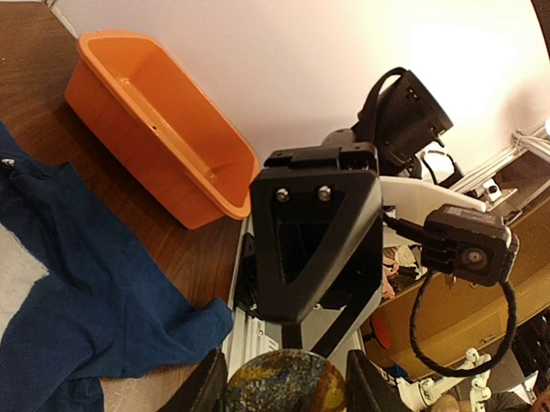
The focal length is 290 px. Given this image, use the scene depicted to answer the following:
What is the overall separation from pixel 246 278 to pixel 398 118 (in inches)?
15.82

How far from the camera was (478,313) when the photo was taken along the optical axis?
2.145m

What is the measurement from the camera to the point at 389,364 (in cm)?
236.5

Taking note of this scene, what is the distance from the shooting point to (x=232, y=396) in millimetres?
80

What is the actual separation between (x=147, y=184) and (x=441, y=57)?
65.3 centimetres

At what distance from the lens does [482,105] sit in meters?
0.571

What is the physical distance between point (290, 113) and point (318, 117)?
0.063 metres

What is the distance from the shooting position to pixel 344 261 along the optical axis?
0.115m

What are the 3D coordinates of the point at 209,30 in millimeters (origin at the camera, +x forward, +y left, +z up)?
(506, 153, 383)

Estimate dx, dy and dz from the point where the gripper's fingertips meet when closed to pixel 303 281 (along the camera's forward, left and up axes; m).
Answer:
(0.014, -0.007, 0.027)

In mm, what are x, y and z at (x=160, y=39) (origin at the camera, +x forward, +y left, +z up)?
(507, 263, 376)

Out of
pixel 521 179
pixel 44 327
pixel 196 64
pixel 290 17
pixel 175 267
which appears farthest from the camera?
pixel 521 179

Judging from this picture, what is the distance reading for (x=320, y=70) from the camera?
0.556m

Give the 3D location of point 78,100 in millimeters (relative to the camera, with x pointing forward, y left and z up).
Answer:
(330, 299, 167)

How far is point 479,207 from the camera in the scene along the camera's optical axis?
0.134 meters

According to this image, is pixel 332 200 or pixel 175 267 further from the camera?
pixel 175 267

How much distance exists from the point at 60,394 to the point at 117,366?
0.203 feet

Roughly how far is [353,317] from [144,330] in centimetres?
21.3

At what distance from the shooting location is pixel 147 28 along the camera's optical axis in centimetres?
48.9

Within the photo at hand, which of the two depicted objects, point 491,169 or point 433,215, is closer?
point 433,215

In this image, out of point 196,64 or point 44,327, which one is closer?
point 44,327

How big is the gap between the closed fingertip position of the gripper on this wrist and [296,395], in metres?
0.013

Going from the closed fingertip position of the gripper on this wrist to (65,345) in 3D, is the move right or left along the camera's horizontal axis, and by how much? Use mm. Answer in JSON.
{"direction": "left", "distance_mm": 188}

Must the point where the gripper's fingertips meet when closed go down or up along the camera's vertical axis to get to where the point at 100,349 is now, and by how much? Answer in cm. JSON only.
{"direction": "down", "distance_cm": 6.9}

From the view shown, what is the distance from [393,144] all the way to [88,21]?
2.308ft

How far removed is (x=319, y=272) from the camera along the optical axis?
0.108 meters

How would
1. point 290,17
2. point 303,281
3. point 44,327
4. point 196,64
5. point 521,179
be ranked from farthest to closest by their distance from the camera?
point 521,179, point 196,64, point 290,17, point 44,327, point 303,281
